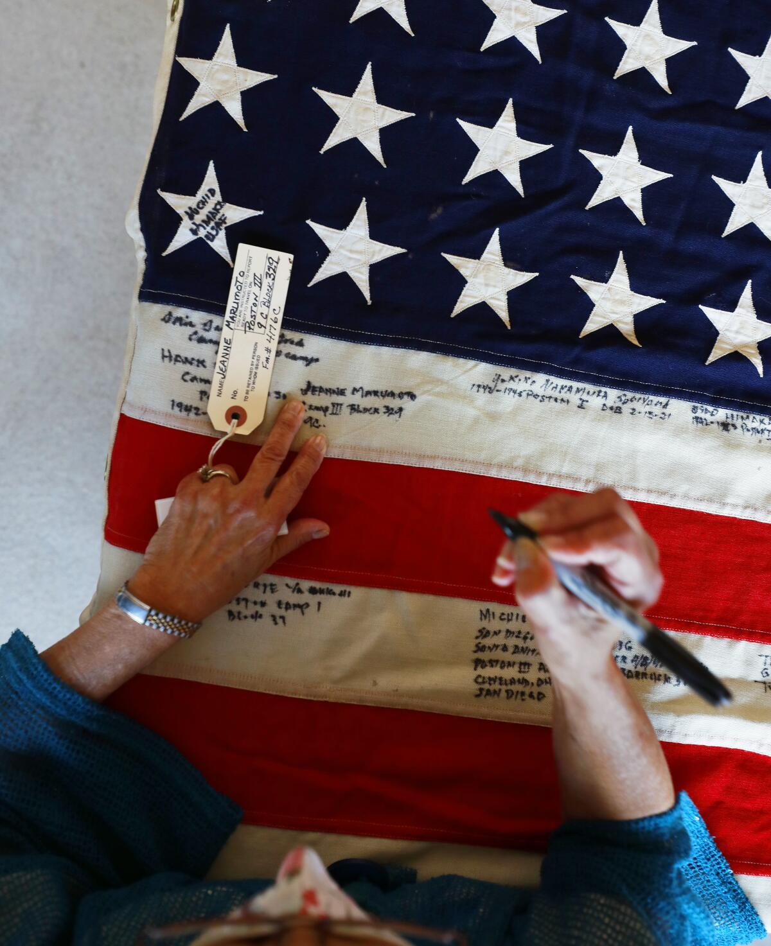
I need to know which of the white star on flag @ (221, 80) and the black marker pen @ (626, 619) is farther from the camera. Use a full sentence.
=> Between the white star on flag @ (221, 80) and the black marker pen @ (626, 619), the object deeper in the scene is the white star on flag.
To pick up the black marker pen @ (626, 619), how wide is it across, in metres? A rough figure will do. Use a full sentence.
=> For the black marker pen @ (626, 619), the width is 0.01 m.
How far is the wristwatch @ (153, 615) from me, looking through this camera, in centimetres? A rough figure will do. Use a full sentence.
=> Relative to the camera, the wristwatch @ (153, 615) sits at a depth of 54 cm.
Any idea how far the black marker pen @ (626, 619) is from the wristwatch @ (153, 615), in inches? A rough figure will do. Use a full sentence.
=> The real-world distance between the black marker pen @ (626, 619) and the wristwatch @ (153, 615) is approximately 11 in.
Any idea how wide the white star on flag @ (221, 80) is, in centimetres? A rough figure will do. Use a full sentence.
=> The white star on flag @ (221, 80) is approximately 6 cm in width.
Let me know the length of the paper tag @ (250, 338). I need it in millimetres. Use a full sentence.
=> Judging from the image, the paper tag @ (250, 338) is about 117 mm long.
